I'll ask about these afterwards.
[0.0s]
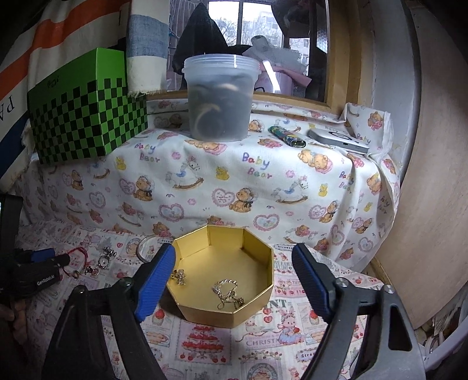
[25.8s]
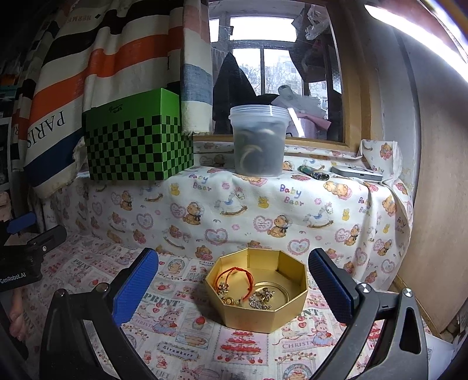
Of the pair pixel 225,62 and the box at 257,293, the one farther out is pixel 225,62.
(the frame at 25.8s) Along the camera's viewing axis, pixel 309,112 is 38.0 centimetres out.
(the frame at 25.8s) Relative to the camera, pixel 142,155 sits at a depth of 22.8 centimetres.
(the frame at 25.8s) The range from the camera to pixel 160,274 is 24.3 centimetres.
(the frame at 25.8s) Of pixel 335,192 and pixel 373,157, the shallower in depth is pixel 335,192.
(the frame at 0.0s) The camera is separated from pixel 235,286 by 19.1 centimetres.
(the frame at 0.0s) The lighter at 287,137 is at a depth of 21.5 centimetres.
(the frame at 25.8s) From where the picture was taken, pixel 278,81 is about 42.9 centimetres away.
